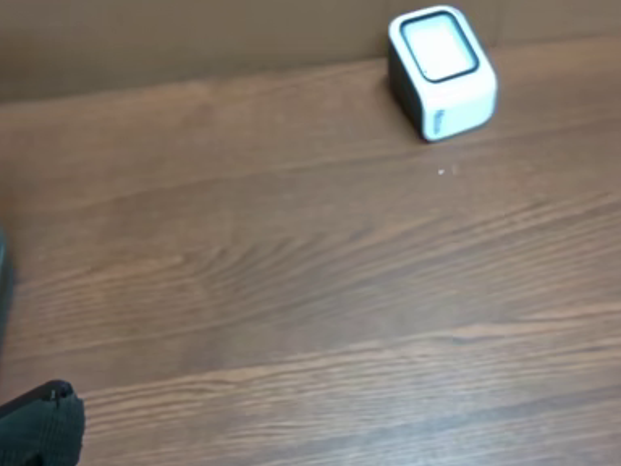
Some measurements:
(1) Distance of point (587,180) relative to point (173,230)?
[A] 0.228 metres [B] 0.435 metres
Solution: B
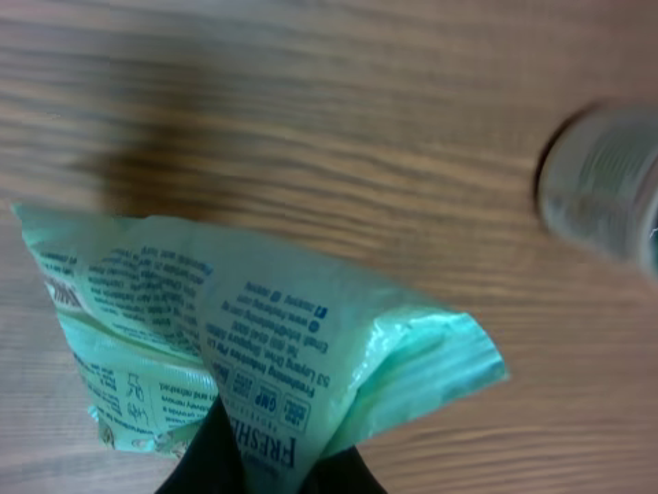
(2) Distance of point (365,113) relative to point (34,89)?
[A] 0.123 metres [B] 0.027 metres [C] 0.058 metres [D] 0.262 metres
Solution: A
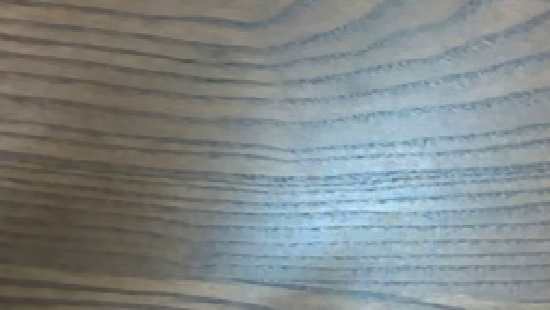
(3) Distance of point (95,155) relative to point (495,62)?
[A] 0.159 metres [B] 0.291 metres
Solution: A
